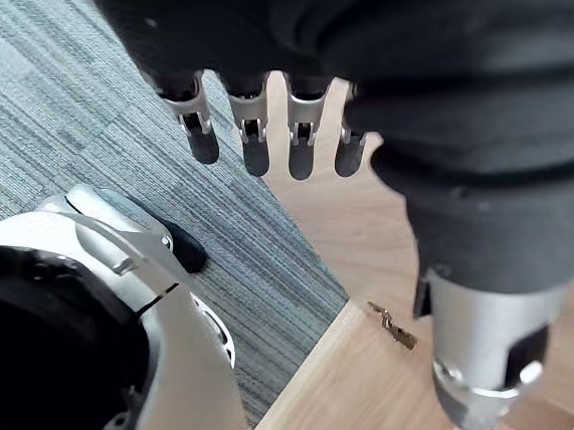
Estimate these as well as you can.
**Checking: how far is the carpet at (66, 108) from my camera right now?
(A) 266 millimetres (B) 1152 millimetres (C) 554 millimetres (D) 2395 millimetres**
(C) 554 millimetres

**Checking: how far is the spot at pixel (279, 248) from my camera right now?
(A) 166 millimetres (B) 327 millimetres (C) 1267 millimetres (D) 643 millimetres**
(D) 643 millimetres

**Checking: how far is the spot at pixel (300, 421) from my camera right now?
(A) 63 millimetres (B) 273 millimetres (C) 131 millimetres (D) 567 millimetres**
(D) 567 millimetres

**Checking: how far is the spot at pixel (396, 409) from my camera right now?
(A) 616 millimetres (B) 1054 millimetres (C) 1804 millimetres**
(A) 616 millimetres

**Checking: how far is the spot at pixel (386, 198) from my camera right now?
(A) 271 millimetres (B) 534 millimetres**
(A) 271 millimetres

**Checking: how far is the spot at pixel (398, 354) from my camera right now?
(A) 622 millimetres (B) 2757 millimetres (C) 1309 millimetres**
(A) 622 millimetres

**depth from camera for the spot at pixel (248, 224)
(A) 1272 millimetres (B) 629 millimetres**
(B) 629 millimetres

